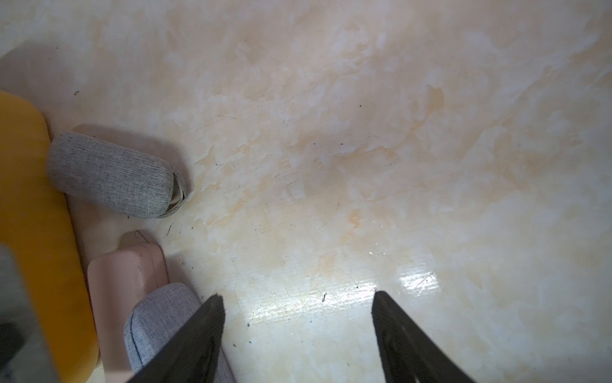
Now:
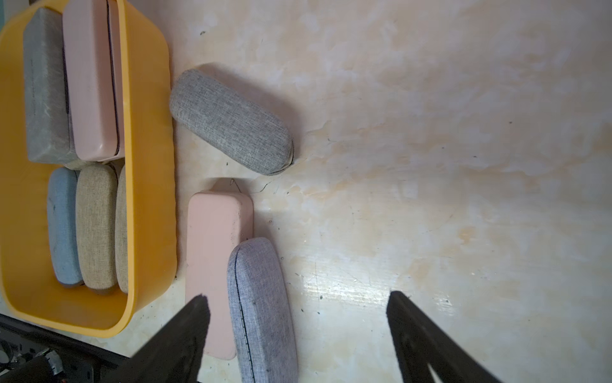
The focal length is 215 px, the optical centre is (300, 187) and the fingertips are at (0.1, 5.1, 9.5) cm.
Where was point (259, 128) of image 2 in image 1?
[134, 174]
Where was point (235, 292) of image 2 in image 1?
[135, 356]
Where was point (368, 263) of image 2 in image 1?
[281, 274]
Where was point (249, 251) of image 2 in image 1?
[147, 304]
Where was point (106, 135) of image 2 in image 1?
out of view
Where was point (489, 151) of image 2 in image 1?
[352, 136]
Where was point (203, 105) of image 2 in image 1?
[76, 166]
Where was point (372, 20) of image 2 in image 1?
[227, 44]
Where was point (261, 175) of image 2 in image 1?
[160, 219]
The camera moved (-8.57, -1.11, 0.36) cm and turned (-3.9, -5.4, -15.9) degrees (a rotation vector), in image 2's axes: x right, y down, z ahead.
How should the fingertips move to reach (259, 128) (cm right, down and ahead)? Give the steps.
In image 1: (134, 174)
Lens distortion: small
Corrected for the turn = (134, 174) rotated by (3.9, 5.4, 15.9) degrees = (173, 121)
Disparity in x = 173 - 259 = -86 px
Pixels from centre = 173 - 300 = -127 px
Depth = (focal length * move right - pixels from centre * move ahead) / disparity = (215 * (-8.57) - (-127) * 0.36) / (-86) = (-1842.55 - (-45.72)) / (-86) = -1796.83 / (-86) = 20.9 cm
Right of the camera ≈ -3.9 cm
Down from the camera ≈ -5.3 cm
From the fingertips = (right, down, depth) - fingertips = (-3.9, -5.3, 20.9) - (0.1, 5.1, 9.5) = (-4.0, -10.4, 11.4) cm
Between the fingers? no
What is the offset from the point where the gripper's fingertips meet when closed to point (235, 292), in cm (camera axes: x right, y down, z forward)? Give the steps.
In image 1: (135, 356)
Lens distortion: small
Corrected for the turn = (135, 356) rotated by (3.9, 5.4, 15.9) degrees = (138, 281)
Disparity in x = 138 - 235 = -97 px
Pixels from centre = 138 - 300 = -162 px
Depth = (focal length * move right - pixels from centre * move ahead) / disparity = (215 * (-8.57) - (-162) * 0.36) / (-97) = (-1842.55 - (-58.32)) / (-97) = -1784.23 / (-97) = 18.4 cm
Right of the camera ≈ -5.6 cm
Down from the camera ≈ 8.4 cm
From the fingertips = (right, down, depth) - fingertips = (-5.6, 8.4, 18.4) - (0.1, 5.1, 9.5) = (-5.7, 3.3, 8.9) cm
Between the fingers? no
